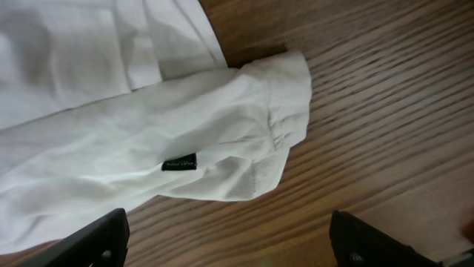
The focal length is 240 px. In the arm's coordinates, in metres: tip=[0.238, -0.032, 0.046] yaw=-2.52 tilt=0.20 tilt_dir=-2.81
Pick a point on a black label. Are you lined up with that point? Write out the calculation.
Black label: at (185, 163)
Spot straight below the gripper: (221, 164)
Error right in the picture ≈ -0.018 m
Error up in the picture ≈ 0.007 m
Picture right, in the arm's axes = (cos(yaw), sin(yaw)) = (cos(-2.52), sin(-2.52)) = (-0.813, -0.582)
Picture up, in the arm's axes = (-sin(yaw), cos(yaw)) = (0.582, -0.813)
Move = error right × picture right + error up × picture up = -0.018 × (-0.813, -0.582) + 0.007 × (0.582, -0.813) = (0.019, 0.005) m
New position = tip + move = (0.238, -0.032) + (0.019, 0.005) = (0.257, -0.027) m
Length of the move = √(0.019² + 0.005²) = 0.01965 m
Lined up (within 0.02 m)? 0.01965 < 0.02, so yes
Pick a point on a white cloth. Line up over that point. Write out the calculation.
White cloth: at (83, 156)
Spot straight below the gripper: (221, 164)
Error right in the picture ≈ -0.062 m
Error up in the picture ≈ 0.016 m
Picture right, in the arm's axes = (cos(yaw), sin(yaw)) = (cos(-2.52), sin(-2.52)) = (-0.813, -0.582)
Picture up, in the arm's axes = (-sin(yaw), cos(yaw)) = (0.582, -0.813)
Move = error right × picture right + error up × picture up = -0.062 × (-0.813, -0.582) + 0.016 × (0.582, -0.813) = (0.060, 0.023) m
New position = tip + move = (0.238, -0.032) + (0.060, 0.023) = (0.298, -0.009) m
Length of the move = √(0.060² + 0.023²) = 0.064 m
Lined up already (within 0.02 m)? 0.064 ≥ 0.02, so no
